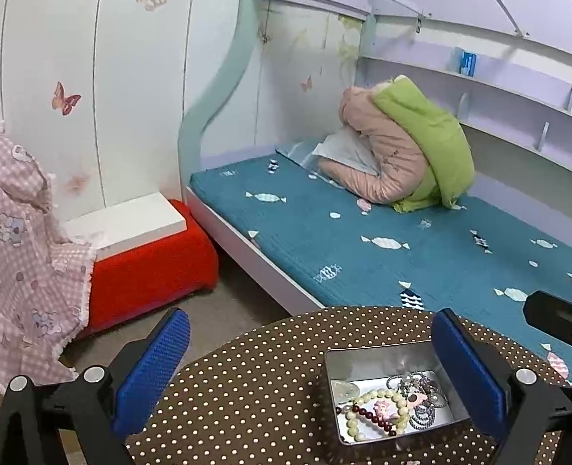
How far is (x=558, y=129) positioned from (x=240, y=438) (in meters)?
1.611

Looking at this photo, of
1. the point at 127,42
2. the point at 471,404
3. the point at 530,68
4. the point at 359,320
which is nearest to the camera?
the point at 471,404

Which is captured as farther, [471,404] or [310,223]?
[310,223]

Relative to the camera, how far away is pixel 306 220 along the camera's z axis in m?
1.115

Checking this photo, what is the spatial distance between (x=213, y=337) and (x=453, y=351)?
1.168m

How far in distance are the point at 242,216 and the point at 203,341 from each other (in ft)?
1.666

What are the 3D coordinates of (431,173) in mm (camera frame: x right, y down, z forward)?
(590, -240, 1144)

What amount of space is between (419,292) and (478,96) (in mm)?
1103

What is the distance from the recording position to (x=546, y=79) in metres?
0.922

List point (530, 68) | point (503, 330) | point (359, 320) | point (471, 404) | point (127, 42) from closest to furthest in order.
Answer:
point (471, 404), point (359, 320), point (503, 330), point (127, 42), point (530, 68)

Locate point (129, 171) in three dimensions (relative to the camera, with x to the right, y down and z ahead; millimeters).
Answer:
(-674, -256, 1178)

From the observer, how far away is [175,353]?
101 mm

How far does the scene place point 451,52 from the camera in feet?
4.125

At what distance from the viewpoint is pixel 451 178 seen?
3.775 feet

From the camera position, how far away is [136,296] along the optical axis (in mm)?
1063

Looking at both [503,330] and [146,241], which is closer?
[503,330]

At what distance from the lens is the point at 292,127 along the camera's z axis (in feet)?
5.369

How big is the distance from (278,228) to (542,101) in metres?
1.286

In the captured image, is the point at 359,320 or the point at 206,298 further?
the point at 206,298

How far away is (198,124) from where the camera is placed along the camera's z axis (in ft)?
4.182

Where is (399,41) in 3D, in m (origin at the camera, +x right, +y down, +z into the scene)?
(0.650, -1.124, 1.463)

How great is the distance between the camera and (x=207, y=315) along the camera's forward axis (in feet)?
4.030

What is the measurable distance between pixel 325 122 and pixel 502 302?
1.408 meters
